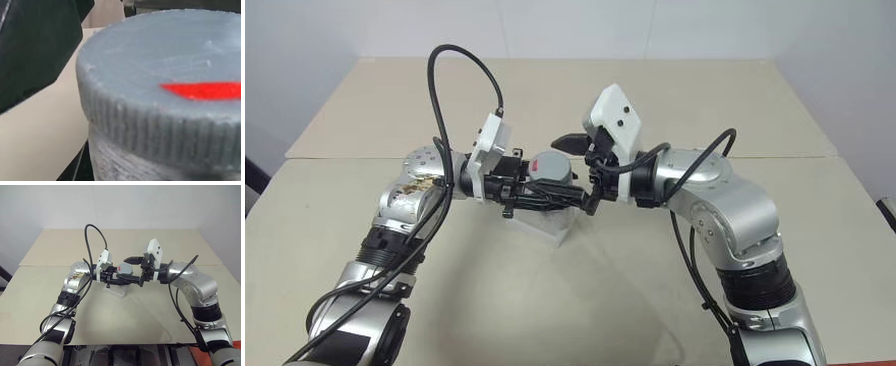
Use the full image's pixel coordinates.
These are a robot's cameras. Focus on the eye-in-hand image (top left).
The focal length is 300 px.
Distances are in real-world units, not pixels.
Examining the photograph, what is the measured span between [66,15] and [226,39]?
4.4 cm

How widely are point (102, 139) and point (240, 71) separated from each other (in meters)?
0.028

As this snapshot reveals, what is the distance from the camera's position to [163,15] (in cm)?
7.1

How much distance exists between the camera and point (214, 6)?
0.312 ft

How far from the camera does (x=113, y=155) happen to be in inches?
2.13

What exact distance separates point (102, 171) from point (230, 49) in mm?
34

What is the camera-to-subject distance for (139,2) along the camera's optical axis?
0.329ft

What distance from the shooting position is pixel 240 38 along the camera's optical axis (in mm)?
59

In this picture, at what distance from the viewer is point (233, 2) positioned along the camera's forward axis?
93 mm

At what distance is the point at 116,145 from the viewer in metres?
0.053

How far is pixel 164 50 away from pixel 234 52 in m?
0.014

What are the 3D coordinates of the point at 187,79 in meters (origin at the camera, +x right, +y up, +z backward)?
(0.012, 0.002, -0.051)

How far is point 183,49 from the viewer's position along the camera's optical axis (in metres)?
0.057

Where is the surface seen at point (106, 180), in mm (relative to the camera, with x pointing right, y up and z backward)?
(-3, -17, -56)

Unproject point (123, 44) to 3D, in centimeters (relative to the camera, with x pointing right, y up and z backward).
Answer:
(0.1, 0.9, -5.9)

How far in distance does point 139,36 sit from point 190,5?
43 millimetres

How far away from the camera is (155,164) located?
0.164ft
